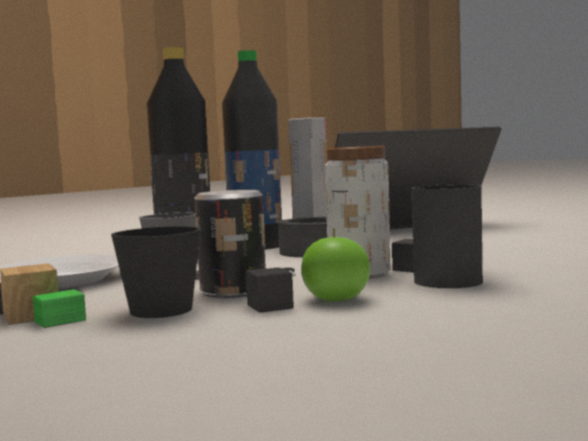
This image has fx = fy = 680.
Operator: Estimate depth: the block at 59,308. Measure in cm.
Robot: ~62.0 centimetres
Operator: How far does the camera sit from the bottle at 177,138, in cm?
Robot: ~97.2 centimetres
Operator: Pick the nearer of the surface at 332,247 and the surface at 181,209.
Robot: the surface at 332,247
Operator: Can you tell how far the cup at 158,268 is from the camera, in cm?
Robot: ~62.4 centimetres
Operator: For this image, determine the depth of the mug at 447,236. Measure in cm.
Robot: ~71.3 centimetres
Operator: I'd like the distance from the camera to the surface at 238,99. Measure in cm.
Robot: ~103.1 centimetres
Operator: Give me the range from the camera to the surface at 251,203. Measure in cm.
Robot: ~70.9 centimetres
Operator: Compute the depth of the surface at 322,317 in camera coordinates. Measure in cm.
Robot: ~61.7 centimetres
